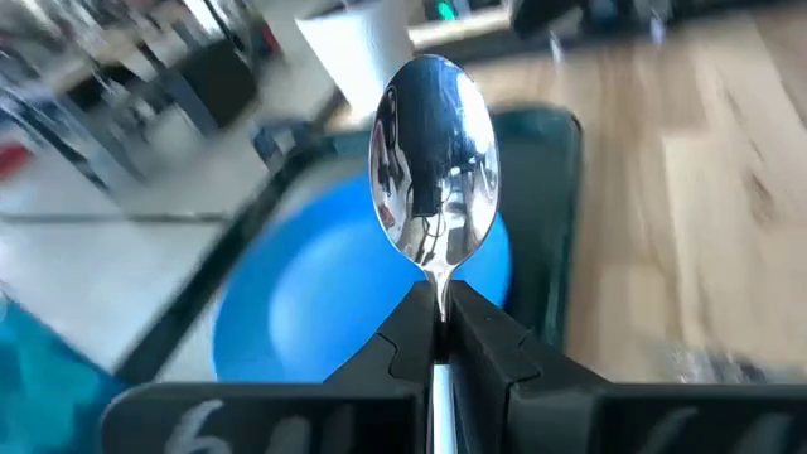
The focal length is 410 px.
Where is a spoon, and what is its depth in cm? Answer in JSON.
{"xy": [433, 140], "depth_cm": 10.4}
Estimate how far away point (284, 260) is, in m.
0.386
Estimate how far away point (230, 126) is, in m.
3.414
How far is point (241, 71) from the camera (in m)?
3.453
